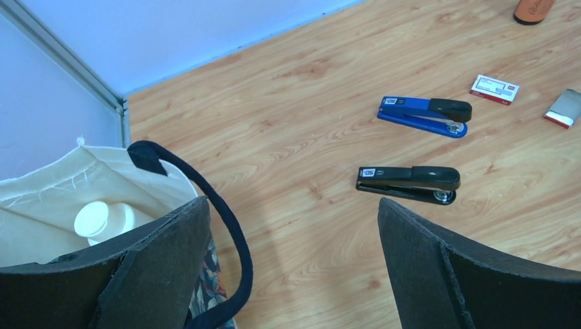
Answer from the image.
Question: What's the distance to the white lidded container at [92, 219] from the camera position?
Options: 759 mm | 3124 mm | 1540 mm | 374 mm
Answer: 374 mm

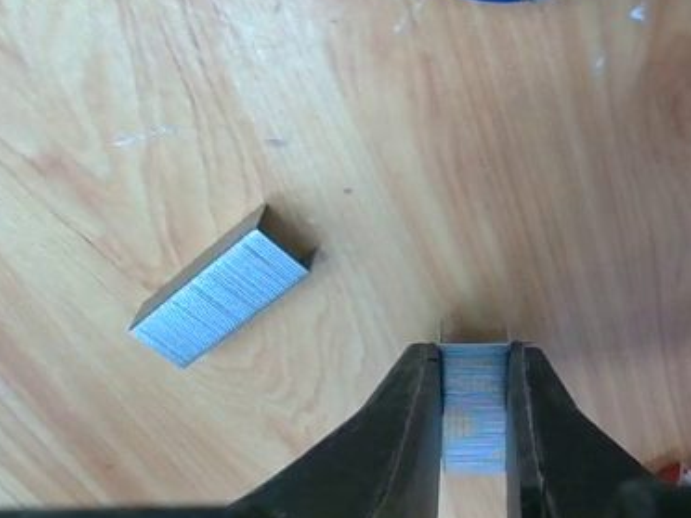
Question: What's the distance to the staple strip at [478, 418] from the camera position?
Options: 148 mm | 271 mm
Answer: 148 mm

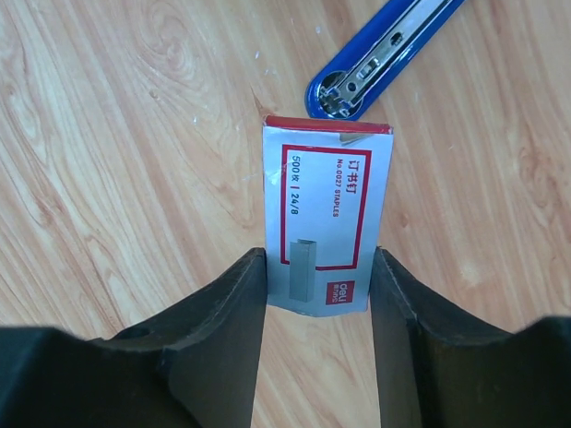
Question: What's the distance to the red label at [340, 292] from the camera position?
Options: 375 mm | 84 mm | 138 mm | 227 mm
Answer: 138 mm

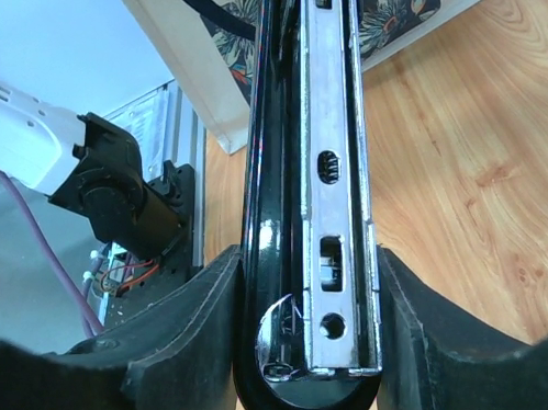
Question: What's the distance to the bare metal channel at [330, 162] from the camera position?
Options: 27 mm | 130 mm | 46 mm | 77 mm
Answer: 130 mm

